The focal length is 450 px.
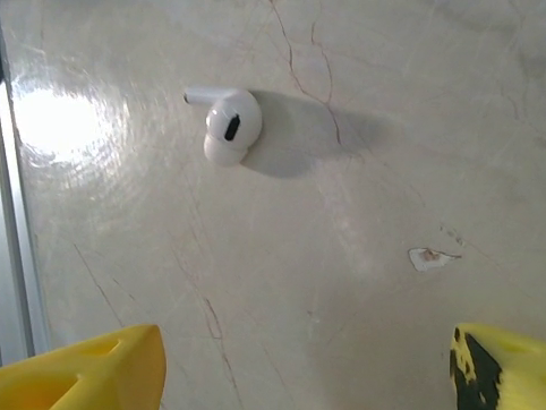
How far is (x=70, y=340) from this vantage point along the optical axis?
7.33 inches

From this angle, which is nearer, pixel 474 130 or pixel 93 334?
pixel 474 130

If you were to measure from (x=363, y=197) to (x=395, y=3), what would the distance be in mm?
50

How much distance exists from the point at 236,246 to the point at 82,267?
0.266ft

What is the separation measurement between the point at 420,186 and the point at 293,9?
6.4 cm

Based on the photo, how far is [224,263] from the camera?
140 mm

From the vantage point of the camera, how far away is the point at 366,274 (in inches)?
4.40

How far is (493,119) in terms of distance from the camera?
9.5 cm

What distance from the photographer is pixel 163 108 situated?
158 mm

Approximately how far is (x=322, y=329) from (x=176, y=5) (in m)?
0.120

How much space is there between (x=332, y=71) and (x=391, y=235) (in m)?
0.047

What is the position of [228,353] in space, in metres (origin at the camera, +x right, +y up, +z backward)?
(-0.013, -0.045, -0.138)

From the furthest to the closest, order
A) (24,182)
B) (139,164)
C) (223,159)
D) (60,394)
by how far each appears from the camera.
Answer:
1. (24,182)
2. (139,164)
3. (223,159)
4. (60,394)

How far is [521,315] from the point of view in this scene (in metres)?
0.091

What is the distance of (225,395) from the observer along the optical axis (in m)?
0.138

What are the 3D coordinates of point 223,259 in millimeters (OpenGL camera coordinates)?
(-15, -17, -140)

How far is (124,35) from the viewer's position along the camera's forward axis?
17.4cm

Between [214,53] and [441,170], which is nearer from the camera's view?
[441,170]

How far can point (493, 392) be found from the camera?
0.073 meters

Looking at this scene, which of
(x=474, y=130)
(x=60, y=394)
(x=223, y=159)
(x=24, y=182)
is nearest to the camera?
(x=60, y=394)

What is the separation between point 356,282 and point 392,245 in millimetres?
14

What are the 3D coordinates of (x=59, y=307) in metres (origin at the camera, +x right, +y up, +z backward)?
(-0.089, -0.042, -0.192)
